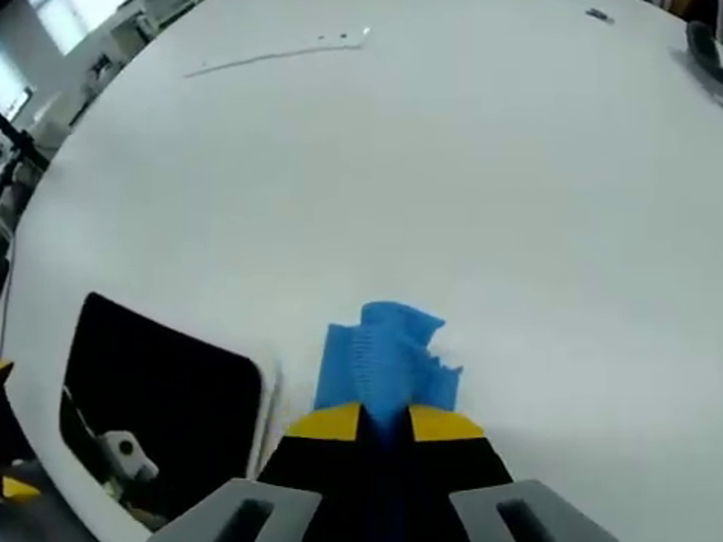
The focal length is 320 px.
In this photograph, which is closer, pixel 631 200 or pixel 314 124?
pixel 631 200

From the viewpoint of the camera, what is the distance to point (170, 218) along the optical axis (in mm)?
245

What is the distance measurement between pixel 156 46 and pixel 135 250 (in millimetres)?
758

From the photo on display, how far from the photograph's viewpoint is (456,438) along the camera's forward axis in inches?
3.18

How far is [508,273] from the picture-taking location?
171 mm

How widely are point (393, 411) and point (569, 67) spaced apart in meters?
0.37

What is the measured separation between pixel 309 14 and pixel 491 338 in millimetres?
525

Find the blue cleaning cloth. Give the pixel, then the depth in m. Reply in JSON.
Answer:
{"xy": [384, 351], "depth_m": 0.110}

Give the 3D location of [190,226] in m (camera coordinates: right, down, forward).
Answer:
(-0.141, -0.036, 0.234)

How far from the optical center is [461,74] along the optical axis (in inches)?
9.86

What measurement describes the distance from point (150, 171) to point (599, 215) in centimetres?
41.9

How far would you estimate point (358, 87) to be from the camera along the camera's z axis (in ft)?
0.87

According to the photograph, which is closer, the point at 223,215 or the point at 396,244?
the point at 396,244

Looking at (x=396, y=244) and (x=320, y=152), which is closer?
(x=396, y=244)

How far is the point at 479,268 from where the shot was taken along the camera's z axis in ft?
0.58

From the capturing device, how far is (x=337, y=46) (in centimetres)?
31.1

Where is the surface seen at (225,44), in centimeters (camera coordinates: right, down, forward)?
(-23.4, -38.0, 40.2)

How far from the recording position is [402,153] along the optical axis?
0.723 ft
